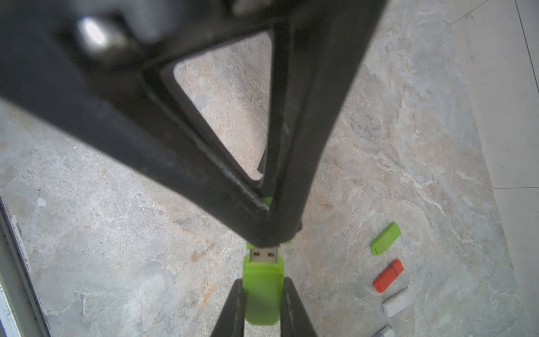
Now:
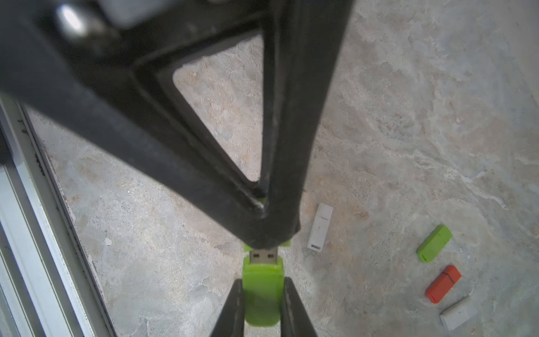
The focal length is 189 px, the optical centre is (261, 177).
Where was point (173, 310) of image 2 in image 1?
[117, 286]
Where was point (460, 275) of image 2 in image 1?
[402, 269]
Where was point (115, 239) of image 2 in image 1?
[51, 201]
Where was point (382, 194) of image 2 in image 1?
[347, 188]
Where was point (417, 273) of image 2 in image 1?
[368, 265]
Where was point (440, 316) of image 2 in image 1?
[382, 304]
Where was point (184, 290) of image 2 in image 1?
[133, 265]
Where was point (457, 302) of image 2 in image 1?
[398, 292]
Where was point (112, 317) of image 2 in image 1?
[37, 290]
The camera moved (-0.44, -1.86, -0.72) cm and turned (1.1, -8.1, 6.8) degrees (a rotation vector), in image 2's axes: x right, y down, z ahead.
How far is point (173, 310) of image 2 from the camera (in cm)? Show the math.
In image 1: (117, 286)
Lens distortion: small, but non-square pixels can throw off triangulation
Depth by eye ~ 21.3 cm
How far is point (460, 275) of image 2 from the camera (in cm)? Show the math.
In image 1: (402, 269)
Lens distortion: small, but non-square pixels can throw off triangulation
Depth by eye ~ 25.8 cm
